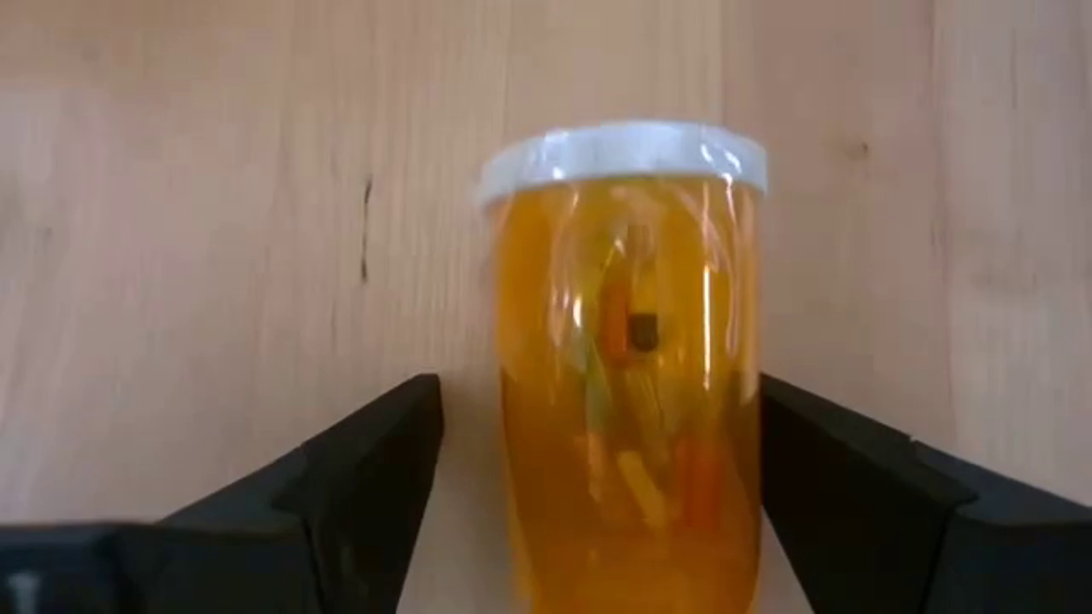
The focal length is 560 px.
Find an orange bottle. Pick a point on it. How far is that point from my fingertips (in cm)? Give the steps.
Where the fingertips would meet: at (598, 402), depth ≈ 10.9 cm
Orange bottle: at (623, 369), depth ≈ 8.2 cm
Ahead = object depth - fingertip depth = 8.2 - 10.9 = -2.7 cm
Right of the fingertips ≈ 0.1 cm
Down from the fingertips ≈ -0.9 cm
Total distance = sqrt(ahead^2 + right^2 + down^2) = sqrt((-2.7)^2 + 0.1^2 + (-0.9)^2) = 2.8 cm
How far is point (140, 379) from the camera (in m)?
0.099
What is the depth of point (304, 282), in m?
0.102
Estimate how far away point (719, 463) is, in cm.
8.4
